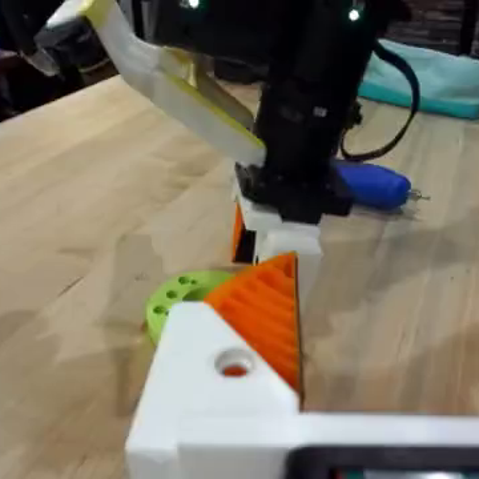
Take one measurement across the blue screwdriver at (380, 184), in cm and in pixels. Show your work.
Physical size: about 4.5 cm
Endpoints: (375, 208), (385, 168)
Size in pixels = sqrt((385 - 375)^2 + (208 - 168)^2) = 41 px
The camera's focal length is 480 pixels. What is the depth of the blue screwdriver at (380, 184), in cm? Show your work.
Distance = focal length * physical size / size in pixels = 480 * 4.5 / 41 = 52.7 cm
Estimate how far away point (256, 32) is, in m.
0.254
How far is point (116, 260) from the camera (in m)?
0.440
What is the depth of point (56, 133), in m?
0.648
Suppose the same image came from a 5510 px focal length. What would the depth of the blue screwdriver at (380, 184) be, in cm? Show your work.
Distance = focal length * physical size / size in pixels = 5510 * 4.5 / 41 = 604.8 cm
